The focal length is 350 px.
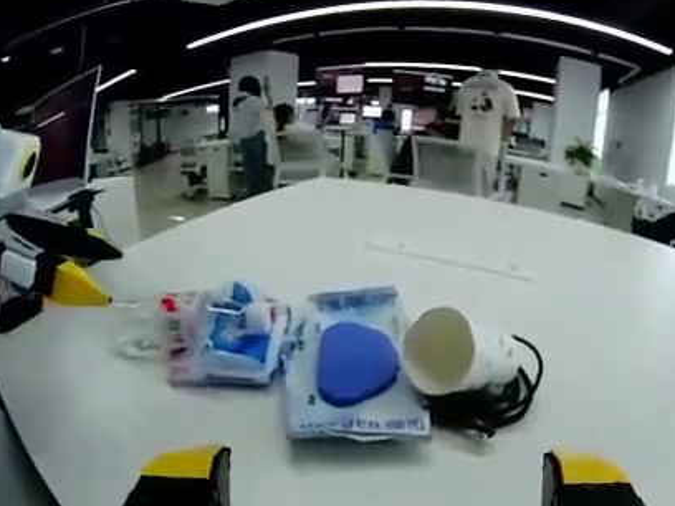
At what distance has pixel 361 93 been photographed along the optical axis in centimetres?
346.4

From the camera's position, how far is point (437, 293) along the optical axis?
0.451 meters

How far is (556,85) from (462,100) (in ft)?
11.580

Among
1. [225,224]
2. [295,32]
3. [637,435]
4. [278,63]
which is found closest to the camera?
[637,435]

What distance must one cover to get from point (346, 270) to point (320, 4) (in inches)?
186.98

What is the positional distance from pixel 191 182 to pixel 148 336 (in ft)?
15.843

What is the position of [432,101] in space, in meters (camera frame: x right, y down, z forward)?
(0.903, -1.556, 3.201)

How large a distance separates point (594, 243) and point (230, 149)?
162.48 inches

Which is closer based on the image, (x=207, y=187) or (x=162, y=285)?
(x=162, y=285)

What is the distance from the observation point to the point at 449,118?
8.937 ft

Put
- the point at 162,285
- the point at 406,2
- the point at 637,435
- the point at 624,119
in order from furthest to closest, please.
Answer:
the point at 624,119 → the point at 406,2 → the point at 162,285 → the point at 637,435

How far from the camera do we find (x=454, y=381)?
0.738 feet

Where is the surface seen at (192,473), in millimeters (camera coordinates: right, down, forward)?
(-44, 61, 80)

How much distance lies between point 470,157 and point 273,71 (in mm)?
5112

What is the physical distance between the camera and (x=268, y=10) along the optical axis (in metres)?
4.040

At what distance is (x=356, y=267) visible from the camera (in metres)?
0.532

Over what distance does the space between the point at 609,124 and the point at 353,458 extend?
6.913m

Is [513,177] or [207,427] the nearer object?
[207,427]

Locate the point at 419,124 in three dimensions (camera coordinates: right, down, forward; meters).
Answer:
(0.792, -1.327, 3.327)

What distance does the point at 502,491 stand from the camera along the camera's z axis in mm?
177

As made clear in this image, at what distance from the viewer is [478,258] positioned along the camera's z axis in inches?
22.31

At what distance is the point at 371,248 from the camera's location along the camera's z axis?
1.973 feet

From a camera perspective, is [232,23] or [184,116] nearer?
[232,23]
